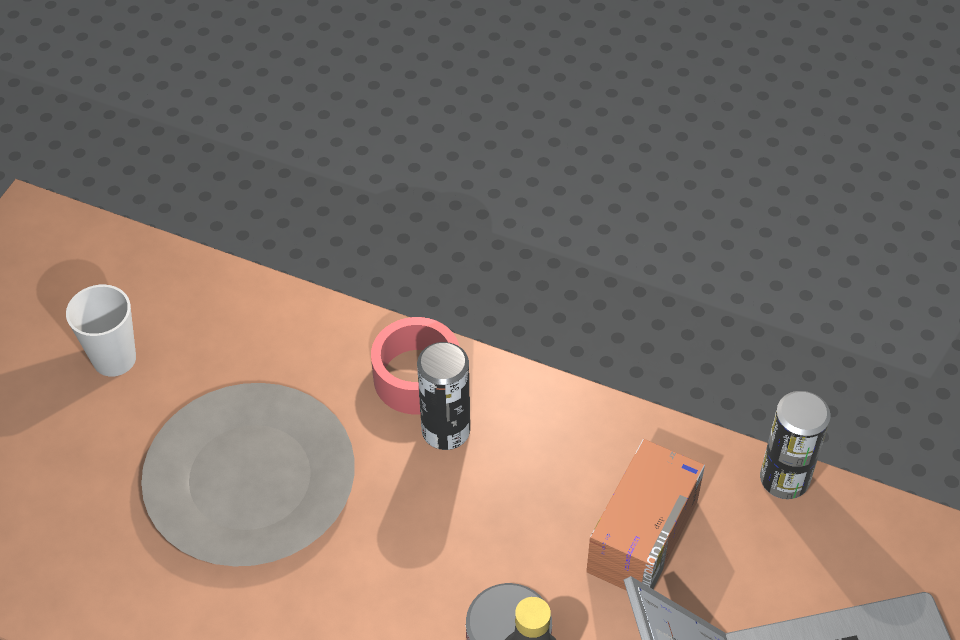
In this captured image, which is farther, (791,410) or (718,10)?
(718,10)

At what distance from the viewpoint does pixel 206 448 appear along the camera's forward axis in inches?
67.98

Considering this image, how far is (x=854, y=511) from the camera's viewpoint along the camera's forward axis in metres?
1.680

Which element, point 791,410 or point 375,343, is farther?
point 375,343

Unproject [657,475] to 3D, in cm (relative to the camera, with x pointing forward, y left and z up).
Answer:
(162.0, -17.9, -15.7)

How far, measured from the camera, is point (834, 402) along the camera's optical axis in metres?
2.832

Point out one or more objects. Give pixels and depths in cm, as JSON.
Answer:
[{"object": "box", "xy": [645, 516], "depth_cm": 159.2}]

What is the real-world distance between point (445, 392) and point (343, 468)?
15.3 centimetres

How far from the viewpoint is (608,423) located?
1.747 m

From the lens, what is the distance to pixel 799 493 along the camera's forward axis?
1.680 metres

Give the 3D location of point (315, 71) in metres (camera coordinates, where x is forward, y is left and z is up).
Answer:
(3.324, 0.341, 0.515)

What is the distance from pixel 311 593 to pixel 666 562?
36.4 centimetres

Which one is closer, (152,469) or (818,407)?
(818,407)

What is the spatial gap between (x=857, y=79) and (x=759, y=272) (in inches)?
22.13

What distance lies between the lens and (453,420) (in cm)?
167.9

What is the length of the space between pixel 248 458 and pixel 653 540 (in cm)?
44.8

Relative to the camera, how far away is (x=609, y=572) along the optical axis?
1.615m

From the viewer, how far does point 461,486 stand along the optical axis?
170.1 centimetres
